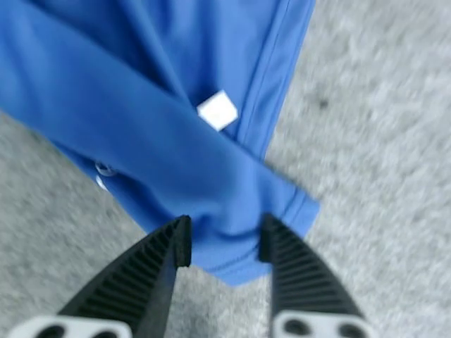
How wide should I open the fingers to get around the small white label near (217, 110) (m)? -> 0.019 m
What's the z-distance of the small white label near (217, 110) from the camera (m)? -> 0.184 m
